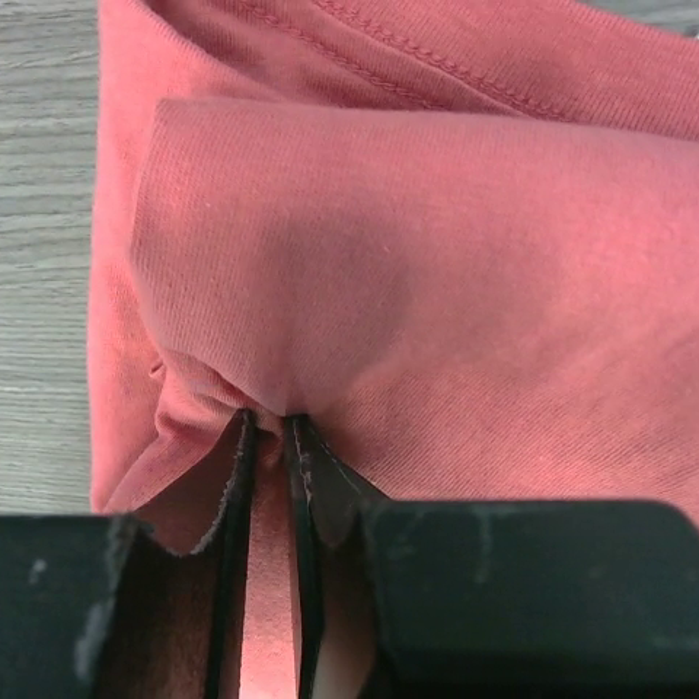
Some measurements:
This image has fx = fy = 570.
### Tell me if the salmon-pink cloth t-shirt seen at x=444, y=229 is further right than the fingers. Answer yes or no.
yes

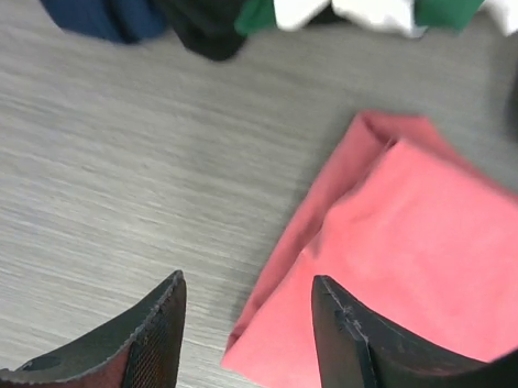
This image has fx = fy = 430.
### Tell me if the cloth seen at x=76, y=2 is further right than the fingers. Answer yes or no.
no

